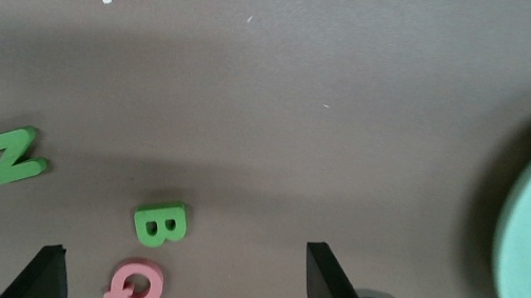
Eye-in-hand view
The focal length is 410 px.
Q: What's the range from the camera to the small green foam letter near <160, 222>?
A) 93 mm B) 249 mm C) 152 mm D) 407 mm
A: B
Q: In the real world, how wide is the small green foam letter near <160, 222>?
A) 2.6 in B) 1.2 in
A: B
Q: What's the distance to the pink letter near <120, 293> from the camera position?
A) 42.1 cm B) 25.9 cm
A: B
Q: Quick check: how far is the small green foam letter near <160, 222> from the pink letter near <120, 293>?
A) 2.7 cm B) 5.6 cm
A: B
